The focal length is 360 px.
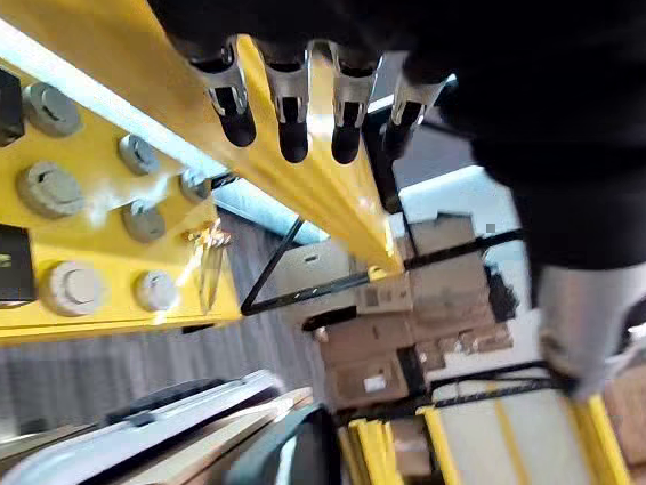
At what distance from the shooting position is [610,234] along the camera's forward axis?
0.348ft

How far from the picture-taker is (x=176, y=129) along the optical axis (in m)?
0.134

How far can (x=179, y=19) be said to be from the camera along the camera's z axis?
2.13 inches

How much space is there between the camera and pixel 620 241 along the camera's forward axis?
107mm

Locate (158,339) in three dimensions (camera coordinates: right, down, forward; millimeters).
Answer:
(-438, 257, 908)

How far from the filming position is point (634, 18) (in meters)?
0.040

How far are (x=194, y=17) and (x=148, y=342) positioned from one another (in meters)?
0.981

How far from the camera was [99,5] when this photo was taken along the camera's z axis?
0.294 feet

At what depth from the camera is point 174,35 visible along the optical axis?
0.191ft

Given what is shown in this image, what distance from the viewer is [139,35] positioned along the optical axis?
0.321 ft

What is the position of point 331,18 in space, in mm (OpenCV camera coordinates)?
(1, -30, 50)

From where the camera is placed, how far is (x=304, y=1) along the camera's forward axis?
0.048 meters

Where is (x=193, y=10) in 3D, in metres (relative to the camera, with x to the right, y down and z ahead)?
(-0.018, -0.033, 0.052)
